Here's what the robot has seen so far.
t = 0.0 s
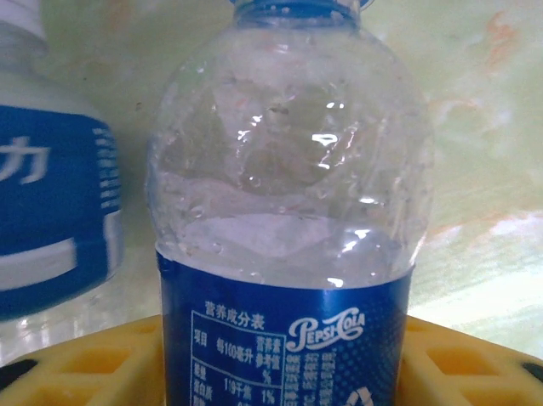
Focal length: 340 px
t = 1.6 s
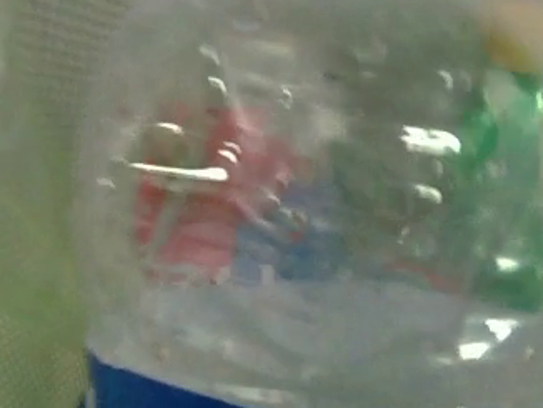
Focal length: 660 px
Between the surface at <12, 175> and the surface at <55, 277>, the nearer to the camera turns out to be the surface at <12, 175>.
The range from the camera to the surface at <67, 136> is 17 centimeters.
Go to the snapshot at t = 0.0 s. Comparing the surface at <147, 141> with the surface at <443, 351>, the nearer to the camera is the surface at <443, 351>.
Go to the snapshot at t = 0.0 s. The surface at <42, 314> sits 13 centimeters from the camera.
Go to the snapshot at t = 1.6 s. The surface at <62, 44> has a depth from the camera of 16 centimeters.
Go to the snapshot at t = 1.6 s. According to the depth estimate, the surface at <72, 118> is 17 centimeters from the camera.
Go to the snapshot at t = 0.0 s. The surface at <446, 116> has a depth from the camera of 10 centimeters.
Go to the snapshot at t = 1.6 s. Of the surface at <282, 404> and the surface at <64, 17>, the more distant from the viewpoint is the surface at <64, 17>.
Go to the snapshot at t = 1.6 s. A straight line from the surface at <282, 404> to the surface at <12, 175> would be 12 centimeters long.
